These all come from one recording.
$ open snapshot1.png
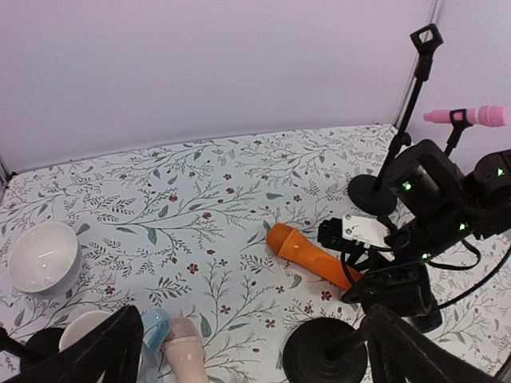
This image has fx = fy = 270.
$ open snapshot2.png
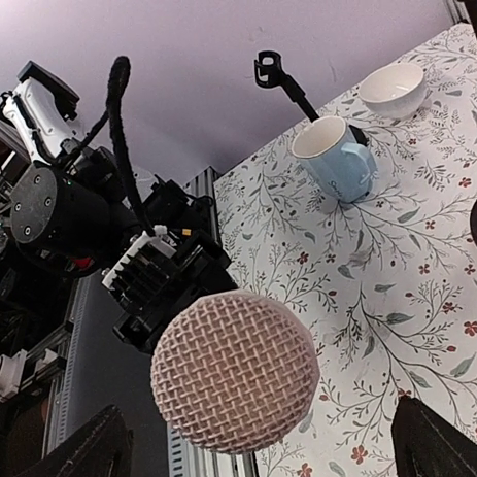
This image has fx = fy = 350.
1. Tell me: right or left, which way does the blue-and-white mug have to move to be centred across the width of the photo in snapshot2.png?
left
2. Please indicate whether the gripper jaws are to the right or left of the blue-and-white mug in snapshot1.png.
right
